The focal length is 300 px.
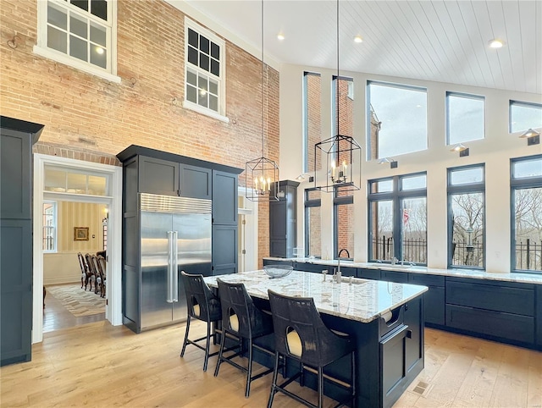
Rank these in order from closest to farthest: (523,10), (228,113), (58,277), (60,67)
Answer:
(523,10), (60,67), (228,113), (58,277)

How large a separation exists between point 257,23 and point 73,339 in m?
6.18

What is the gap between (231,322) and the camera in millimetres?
3016

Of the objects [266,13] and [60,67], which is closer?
[60,67]

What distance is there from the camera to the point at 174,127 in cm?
542

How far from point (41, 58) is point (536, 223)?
23.3 feet

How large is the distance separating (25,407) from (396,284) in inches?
140

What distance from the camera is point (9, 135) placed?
3250 mm

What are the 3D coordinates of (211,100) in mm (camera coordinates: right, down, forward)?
(-1238, -2151, 6199)

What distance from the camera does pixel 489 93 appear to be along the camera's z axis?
14.8ft

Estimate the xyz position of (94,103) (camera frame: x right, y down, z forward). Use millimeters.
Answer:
(-2604, -1480, 4410)

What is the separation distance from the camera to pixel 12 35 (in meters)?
3.71

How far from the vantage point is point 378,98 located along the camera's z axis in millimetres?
6090

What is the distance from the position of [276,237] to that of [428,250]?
329 cm

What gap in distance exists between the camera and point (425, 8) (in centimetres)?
340

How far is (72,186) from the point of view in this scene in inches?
175

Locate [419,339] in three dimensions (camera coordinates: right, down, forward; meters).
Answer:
(1.50, 1.37, 3.03)

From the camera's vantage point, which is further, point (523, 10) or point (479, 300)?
point (479, 300)

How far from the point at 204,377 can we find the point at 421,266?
405 centimetres

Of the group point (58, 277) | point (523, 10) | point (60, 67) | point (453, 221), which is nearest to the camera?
point (523, 10)

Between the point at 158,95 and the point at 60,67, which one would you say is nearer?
the point at 60,67

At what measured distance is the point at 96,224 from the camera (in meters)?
9.35

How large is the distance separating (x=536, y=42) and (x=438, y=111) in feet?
6.69
